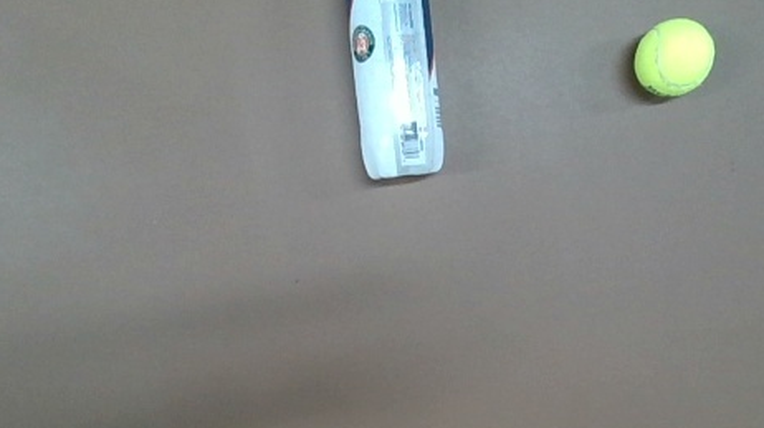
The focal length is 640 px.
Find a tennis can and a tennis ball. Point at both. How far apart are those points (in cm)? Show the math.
Tennis can: at (394, 48), depth ~ 53.8 cm
Tennis ball: at (673, 58), depth ~ 55.2 cm
Gap in the image plane ~ 24.3 cm
Depth gap = 55.2 - 53.8 = 1.4 cm
Distance = sqrt(gap in the image plane**2 + depth gap**2) = sqrt(24.3**2 + 1.4**2) = 24.3 cm
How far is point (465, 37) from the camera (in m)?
0.599
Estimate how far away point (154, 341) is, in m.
0.664
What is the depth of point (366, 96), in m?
0.560
